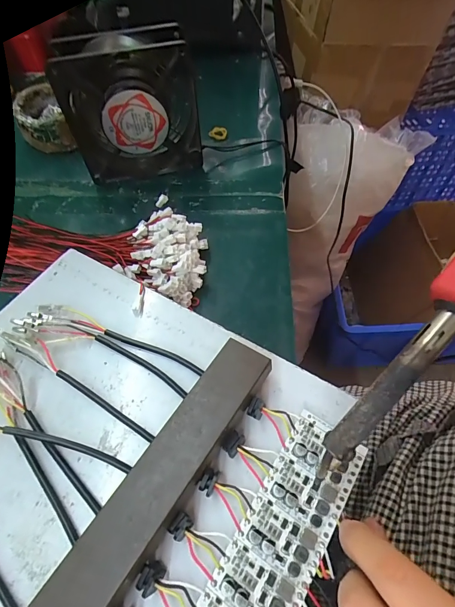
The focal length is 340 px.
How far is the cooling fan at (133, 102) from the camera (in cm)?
33.4
